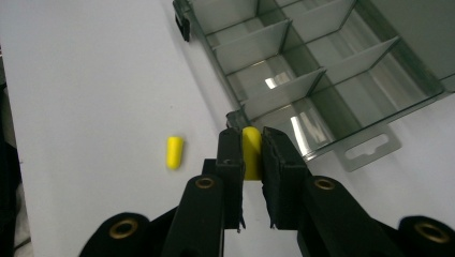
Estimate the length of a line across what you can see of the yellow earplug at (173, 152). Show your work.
Actual span ≈ 2.4 cm
Edges: (173, 168), (175, 136)
Span in pixels = √((175 − 173)² + (168 − 136)²) = 32 px
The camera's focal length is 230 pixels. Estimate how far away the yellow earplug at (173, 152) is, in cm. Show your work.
Distance from the camera = focal length × actual span / span in pixels = 230 × 2.4 / 32 = 17.2 cm
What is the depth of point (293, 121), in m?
0.192
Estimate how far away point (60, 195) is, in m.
0.182
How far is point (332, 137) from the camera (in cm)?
18.4
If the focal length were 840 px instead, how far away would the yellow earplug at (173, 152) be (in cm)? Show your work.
Distance from the camera = focal length × actual span / span in pixels = 840 × 2.4 / 32 = 63.0 cm
